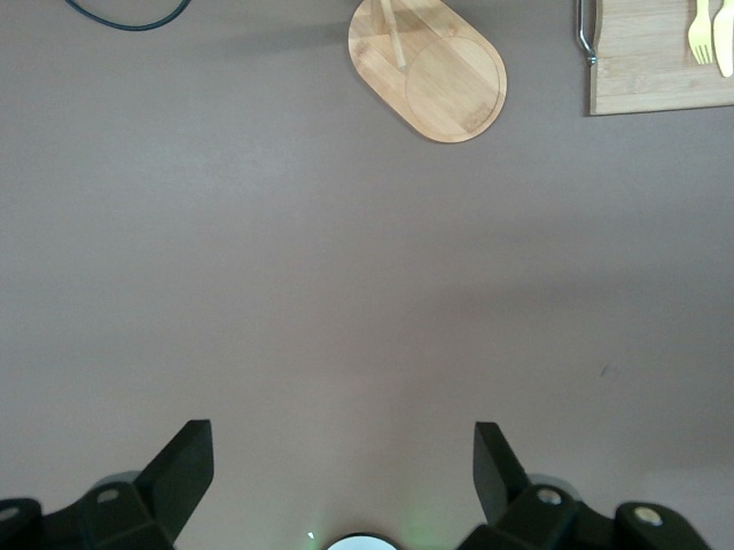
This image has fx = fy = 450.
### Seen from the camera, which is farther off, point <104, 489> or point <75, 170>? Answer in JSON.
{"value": "point <75, 170>"}

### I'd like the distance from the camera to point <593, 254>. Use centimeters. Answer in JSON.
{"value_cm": 61}

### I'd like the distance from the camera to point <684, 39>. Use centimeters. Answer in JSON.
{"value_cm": 54}

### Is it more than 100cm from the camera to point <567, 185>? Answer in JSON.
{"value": false}

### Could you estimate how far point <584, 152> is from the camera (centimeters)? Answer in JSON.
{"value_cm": 59}

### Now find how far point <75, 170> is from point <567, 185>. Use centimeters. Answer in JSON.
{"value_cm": 66}

